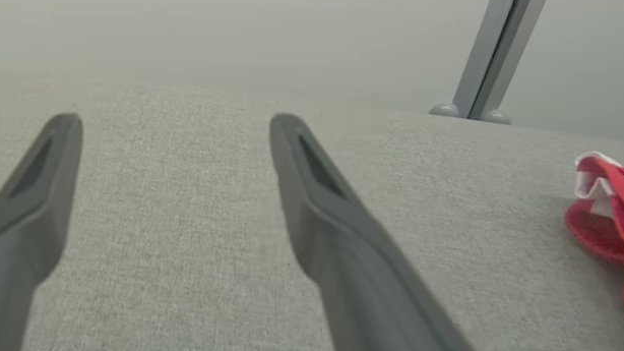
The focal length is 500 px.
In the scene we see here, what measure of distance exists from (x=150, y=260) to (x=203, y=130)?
0.437ft

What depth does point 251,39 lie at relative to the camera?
703mm

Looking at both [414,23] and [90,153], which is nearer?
[90,153]

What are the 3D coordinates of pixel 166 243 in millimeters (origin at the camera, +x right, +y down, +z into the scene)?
(-75, 36, 260)

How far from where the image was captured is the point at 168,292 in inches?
9.33

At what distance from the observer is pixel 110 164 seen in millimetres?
306

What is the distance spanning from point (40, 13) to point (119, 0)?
0.13m

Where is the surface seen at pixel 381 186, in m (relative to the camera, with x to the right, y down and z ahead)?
(0.042, 0.006, 0.338)

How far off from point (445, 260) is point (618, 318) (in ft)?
0.26

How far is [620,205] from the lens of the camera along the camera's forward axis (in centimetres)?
28.1

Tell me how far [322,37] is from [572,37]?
32.3cm

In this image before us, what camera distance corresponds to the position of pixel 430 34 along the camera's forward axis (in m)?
0.71

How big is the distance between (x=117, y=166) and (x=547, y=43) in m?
0.63

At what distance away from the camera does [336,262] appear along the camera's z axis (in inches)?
3.12

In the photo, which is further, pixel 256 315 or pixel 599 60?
pixel 599 60

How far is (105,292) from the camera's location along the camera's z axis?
22.9 centimetres

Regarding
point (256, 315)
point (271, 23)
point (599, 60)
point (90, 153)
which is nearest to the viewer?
point (256, 315)

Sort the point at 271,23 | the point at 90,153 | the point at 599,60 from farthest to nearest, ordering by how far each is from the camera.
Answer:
the point at 599,60, the point at 271,23, the point at 90,153

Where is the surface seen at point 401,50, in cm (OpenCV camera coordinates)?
(12.3, -17.4, 72.5)

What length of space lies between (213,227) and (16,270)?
0.21 metres

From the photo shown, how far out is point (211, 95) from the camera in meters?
0.41

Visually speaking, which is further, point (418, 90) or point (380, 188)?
point (418, 90)

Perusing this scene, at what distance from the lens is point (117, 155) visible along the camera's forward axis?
315 mm
